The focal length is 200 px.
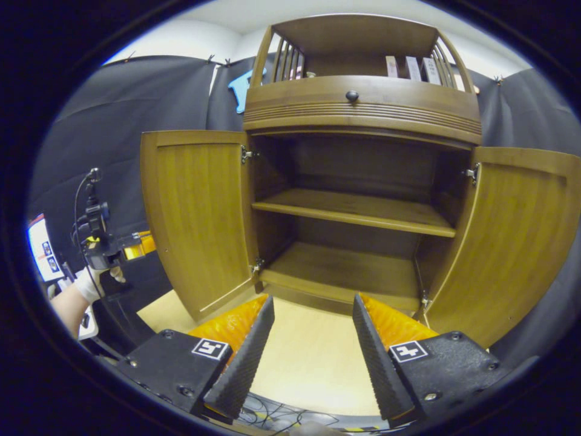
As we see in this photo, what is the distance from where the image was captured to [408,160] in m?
0.599

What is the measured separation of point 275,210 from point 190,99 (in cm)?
107.2

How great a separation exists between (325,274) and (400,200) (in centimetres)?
40.0

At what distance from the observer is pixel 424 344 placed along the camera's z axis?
0.053 m

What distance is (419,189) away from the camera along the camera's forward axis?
0.611m

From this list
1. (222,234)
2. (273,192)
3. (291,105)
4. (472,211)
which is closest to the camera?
(472,211)

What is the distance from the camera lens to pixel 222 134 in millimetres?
390

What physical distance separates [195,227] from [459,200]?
605 millimetres

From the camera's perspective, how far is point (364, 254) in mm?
766

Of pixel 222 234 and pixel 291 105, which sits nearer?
pixel 291 105

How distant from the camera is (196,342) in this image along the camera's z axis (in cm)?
6.7

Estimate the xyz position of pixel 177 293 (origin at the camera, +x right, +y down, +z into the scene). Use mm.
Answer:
(-276, 197, 365)

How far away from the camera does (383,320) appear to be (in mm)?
92

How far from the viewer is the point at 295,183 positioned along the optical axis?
807mm

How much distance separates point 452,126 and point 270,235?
65.3 centimetres

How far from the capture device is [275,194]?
65.7 centimetres

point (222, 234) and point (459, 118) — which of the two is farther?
point (222, 234)

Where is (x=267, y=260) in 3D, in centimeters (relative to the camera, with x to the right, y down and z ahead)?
(-8.7, 17.2, 68.3)

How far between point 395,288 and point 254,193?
558 millimetres

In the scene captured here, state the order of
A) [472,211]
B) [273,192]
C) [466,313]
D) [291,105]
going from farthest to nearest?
[273,192] > [291,105] > [472,211] > [466,313]

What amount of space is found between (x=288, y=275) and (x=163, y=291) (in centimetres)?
88.5

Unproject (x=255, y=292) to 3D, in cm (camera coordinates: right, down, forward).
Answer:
(-13.3, 30.4, 64.5)

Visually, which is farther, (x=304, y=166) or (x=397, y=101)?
(x=304, y=166)
